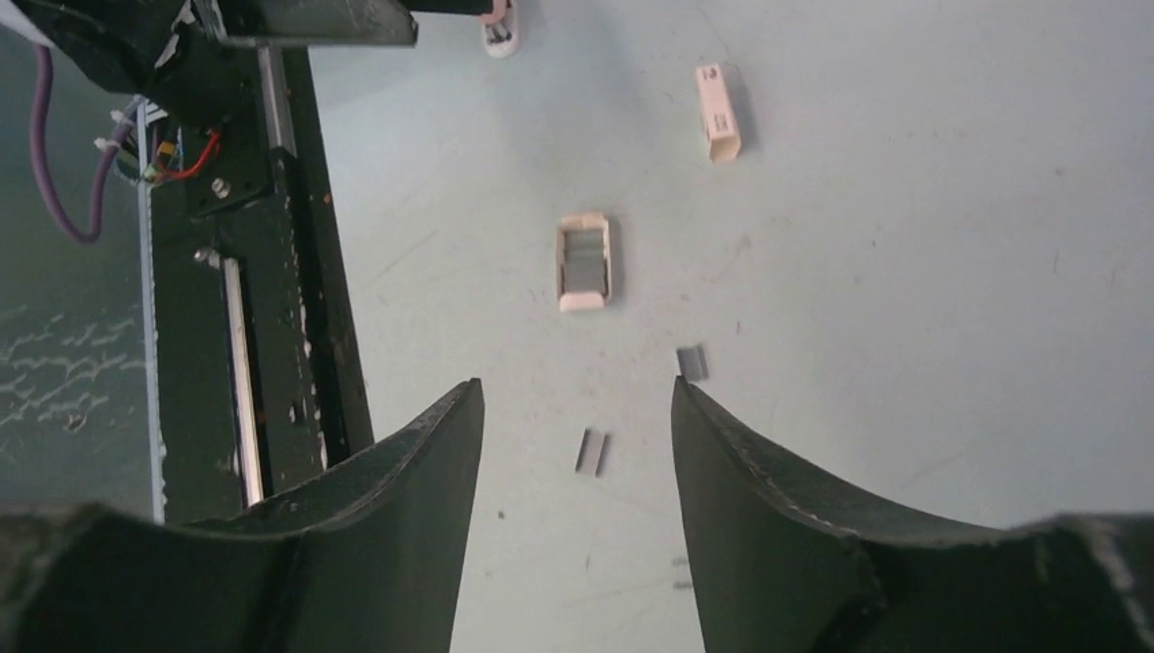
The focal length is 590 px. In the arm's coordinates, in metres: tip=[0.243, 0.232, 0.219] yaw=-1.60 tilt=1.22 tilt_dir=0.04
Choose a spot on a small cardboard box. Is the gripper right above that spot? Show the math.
Small cardboard box: at (723, 136)
Where the gripper would land: (641, 465)
Error right in the image ~ 0.059 m
Error up in the image ~ 0.195 m
Image right, in the arm's axes = (cos(yaw), sin(yaw)) = (cos(-1.60), sin(-1.60)) = (-0.029, -1.000)
Image up, in the arm's axes = (-sin(yaw), cos(yaw)) = (1.000, -0.029)
Move = error right * image right + error up * image up = 0.059 * (-0.029, -1.000) + 0.195 * (1.000, -0.029) = (0.193, -0.065) m
New position = tip + move = (0.243, 0.232) + (0.193, -0.065) = (0.436, 0.167) m
Distance to move = sqrt(0.193**2 + (-0.065)**2) = 0.204 m
Lined up (within 0.02 m)? 0.204 >= 0.02, so no
